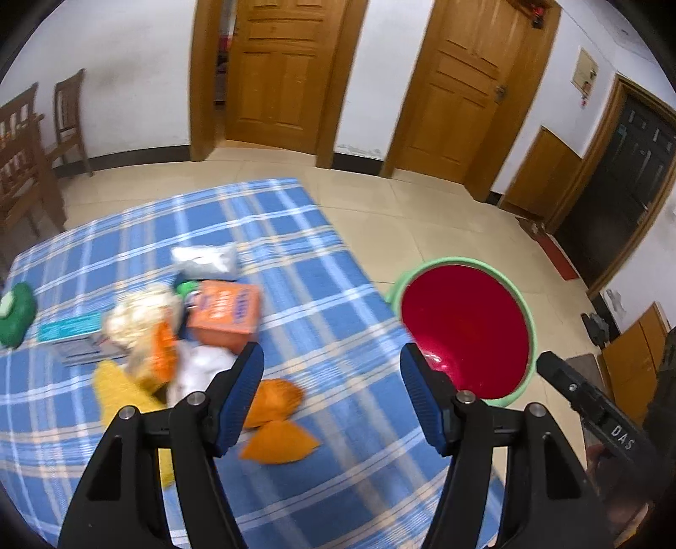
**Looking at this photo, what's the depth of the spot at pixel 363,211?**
137.9 centimetres.

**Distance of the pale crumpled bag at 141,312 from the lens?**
15.3 centimetres.

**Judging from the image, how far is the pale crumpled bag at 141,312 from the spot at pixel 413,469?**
24.4 centimetres.

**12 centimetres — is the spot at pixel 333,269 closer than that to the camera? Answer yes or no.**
No.

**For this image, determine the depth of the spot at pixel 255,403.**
15.9 centimetres.

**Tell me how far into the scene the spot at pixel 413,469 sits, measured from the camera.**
16.1 centimetres.

